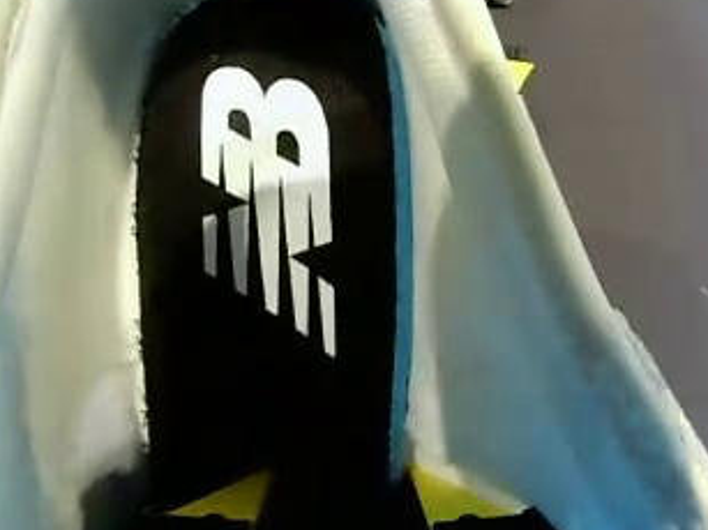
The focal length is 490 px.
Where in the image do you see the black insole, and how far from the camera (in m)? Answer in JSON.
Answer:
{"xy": [268, 210], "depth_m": 0.094}

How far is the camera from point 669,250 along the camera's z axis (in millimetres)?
139

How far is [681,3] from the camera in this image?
149 millimetres

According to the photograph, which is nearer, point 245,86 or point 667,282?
point 245,86

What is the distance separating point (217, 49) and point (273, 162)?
3.0 cm

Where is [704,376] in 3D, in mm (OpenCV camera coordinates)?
(126, 38, 137)

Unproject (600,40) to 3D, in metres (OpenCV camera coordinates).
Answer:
(0.087, -0.081, 0.143)

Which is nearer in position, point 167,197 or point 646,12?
point 167,197

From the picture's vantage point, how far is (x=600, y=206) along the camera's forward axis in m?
0.138

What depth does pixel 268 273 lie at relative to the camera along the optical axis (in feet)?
0.310

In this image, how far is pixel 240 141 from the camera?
0.311 feet

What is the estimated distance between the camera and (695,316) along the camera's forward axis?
138 millimetres

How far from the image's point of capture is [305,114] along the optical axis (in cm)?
9.4

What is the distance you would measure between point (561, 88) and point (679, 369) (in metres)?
0.102

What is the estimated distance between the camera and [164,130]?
96 millimetres

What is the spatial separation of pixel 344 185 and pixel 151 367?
0.189 ft

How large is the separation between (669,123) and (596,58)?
0.036m
